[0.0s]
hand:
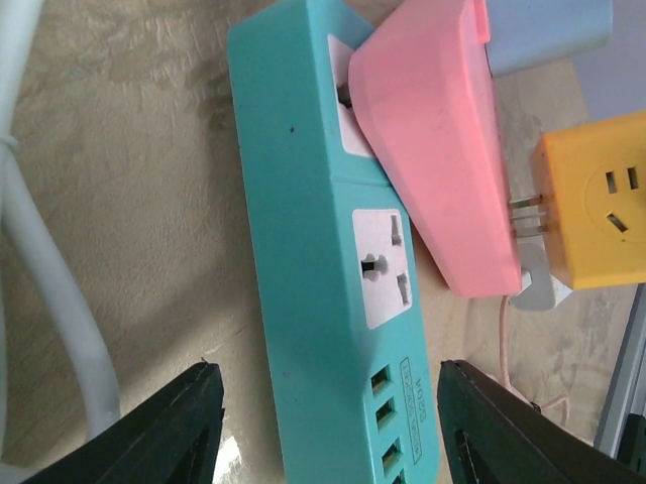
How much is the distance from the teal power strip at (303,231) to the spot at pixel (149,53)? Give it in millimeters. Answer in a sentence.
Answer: Going straight from the teal power strip at (303,231) to the spot at pixel (149,53) covers 72 millimetres.
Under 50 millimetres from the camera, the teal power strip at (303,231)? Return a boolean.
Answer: false
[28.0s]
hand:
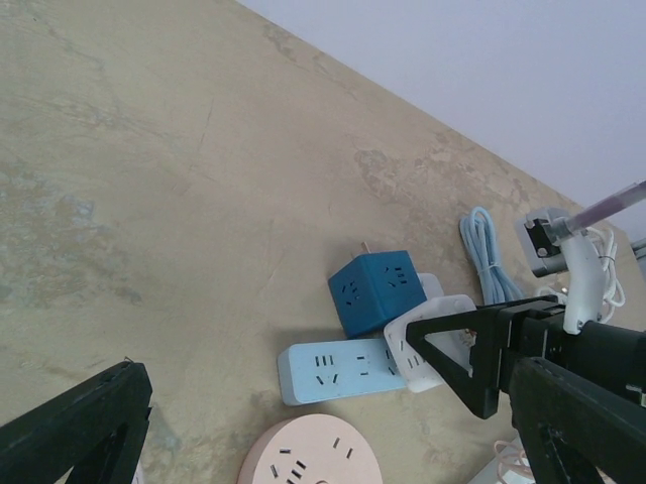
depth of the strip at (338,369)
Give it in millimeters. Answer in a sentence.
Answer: The distance between the lens and the strip at (338,369) is 309 millimetres.
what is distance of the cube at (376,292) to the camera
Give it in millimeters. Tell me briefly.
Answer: The scene depth at the cube at (376,292) is 324 millimetres.
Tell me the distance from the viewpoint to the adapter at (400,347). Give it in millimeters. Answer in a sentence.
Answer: In camera coordinates, the adapter at (400,347) has a depth of 306 millimetres.
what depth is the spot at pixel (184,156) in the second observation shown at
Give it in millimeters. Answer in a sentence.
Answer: The distance from the camera to the spot at pixel (184,156) in the second observation shown is 364 millimetres.
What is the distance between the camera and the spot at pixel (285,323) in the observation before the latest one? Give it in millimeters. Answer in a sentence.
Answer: Relative to the camera, the spot at pixel (285,323) in the observation before the latest one sits at a depth of 113 millimetres.
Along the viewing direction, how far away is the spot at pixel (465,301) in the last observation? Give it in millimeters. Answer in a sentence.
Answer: The spot at pixel (465,301) in the last observation sits 308 millimetres from the camera.
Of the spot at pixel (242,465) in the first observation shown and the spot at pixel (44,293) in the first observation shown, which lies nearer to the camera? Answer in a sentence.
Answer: Of the spot at pixel (242,465) in the first observation shown and the spot at pixel (44,293) in the first observation shown, the one in front from the camera's view is the spot at pixel (44,293) in the first observation shown.
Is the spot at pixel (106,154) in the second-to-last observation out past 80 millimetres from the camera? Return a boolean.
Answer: true
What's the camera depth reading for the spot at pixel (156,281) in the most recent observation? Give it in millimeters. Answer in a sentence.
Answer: In camera coordinates, the spot at pixel (156,281) in the most recent observation has a depth of 299 millimetres.
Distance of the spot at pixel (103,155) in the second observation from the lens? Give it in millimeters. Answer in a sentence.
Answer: By my estimate, the spot at pixel (103,155) in the second observation is 325 millimetres from the camera.
